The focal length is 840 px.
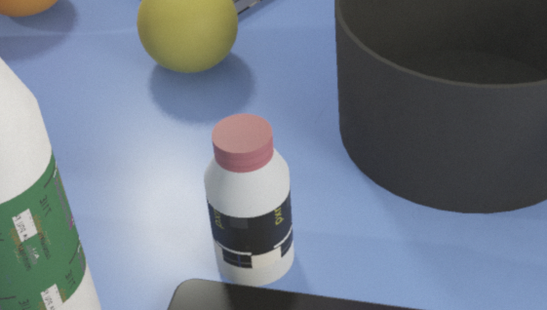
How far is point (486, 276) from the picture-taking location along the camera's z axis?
1.493ft

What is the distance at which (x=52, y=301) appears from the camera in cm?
40.2

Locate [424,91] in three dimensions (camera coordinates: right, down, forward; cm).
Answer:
(8.0, -3.4, 44.0)

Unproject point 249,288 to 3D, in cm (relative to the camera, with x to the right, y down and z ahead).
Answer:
(-1.3, 7.1, 44.9)

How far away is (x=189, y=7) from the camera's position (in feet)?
1.85

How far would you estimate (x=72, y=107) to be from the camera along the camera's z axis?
1.925 feet

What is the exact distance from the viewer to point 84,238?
0.49 metres

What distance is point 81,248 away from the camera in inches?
16.50

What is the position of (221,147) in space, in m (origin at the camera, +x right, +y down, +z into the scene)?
(-0.025, -0.004, 0.408)

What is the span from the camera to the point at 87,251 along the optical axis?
486 millimetres

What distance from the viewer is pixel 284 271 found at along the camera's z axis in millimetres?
463

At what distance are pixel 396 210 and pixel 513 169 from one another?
0.240 feet

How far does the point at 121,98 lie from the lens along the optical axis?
59.1 cm
